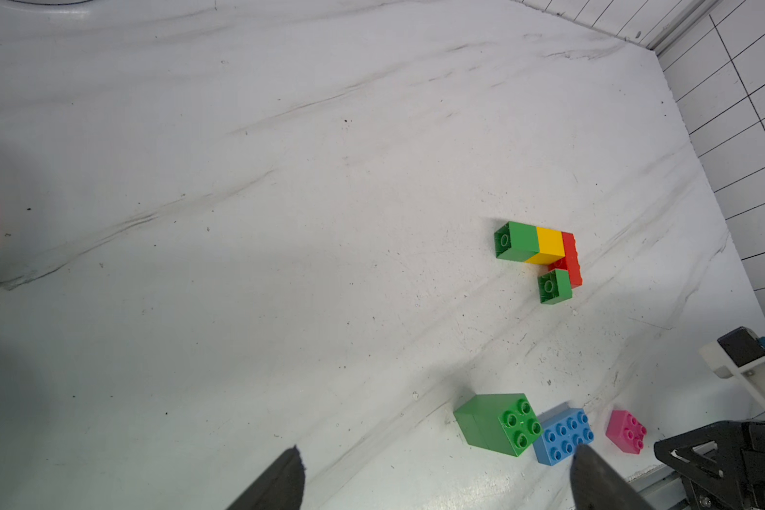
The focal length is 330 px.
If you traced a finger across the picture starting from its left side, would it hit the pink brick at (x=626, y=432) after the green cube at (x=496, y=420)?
Yes.

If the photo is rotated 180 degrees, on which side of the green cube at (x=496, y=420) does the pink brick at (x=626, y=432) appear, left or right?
Left.

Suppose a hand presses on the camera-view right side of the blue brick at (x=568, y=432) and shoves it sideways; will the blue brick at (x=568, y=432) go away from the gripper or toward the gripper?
Toward the gripper.

